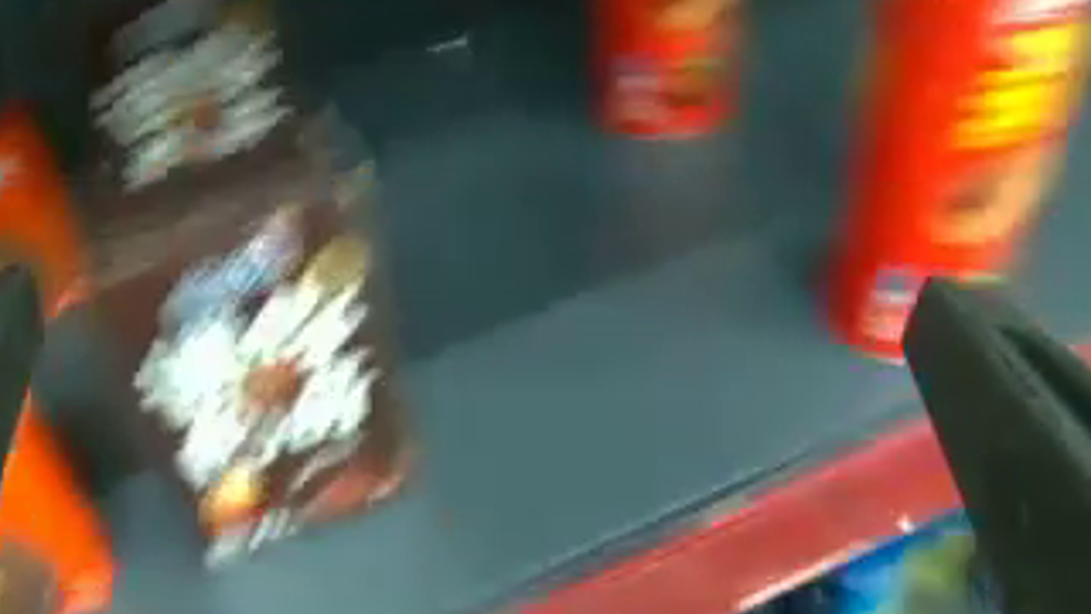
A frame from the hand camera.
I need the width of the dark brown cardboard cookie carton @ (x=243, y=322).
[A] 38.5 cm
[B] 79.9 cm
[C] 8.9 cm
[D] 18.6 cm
[C] 8.9 cm
